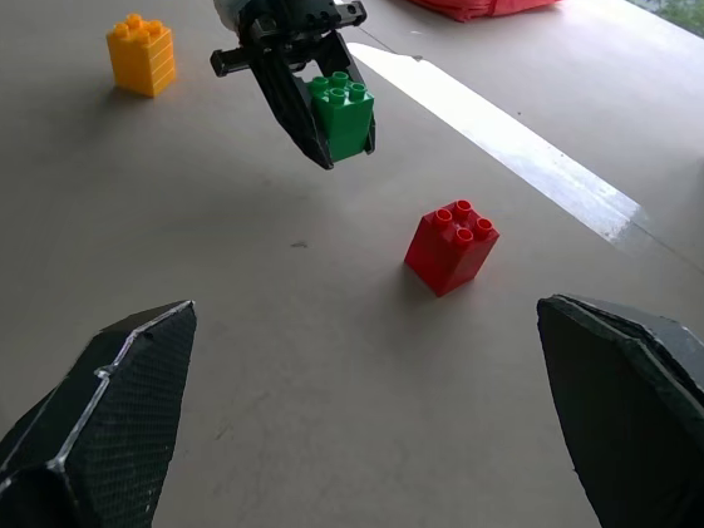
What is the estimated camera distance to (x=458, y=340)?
0.850 ft

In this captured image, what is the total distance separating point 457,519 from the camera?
0.200m

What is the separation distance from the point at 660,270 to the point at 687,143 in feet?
0.589

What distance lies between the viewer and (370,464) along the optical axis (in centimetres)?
20.9

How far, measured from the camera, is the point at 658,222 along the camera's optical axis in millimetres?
354

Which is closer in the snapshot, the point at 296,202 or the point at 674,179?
the point at 296,202

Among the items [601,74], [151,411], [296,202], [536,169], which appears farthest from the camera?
[601,74]

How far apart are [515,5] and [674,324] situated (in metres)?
0.576

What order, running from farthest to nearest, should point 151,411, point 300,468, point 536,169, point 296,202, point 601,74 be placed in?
point 601,74, point 536,169, point 296,202, point 300,468, point 151,411

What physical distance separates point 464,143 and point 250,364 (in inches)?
9.63

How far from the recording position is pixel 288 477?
199mm

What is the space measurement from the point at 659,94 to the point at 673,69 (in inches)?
3.09

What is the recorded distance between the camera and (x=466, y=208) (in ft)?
0.867

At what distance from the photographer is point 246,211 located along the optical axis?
0.290m

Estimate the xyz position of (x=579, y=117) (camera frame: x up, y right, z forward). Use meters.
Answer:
(0.128, 0.197, 0.436)

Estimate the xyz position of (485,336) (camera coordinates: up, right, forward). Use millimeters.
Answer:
(-38, 69, 263)

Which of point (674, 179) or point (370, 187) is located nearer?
point (370, 187)

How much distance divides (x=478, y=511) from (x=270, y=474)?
86 millimetres

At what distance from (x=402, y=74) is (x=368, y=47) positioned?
1.95 inches

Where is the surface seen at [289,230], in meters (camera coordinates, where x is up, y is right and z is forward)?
(0.020, -0.037, 0.287)

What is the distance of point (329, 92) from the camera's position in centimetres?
27.9

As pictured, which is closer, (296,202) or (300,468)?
(300,468)

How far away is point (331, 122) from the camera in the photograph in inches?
11.13
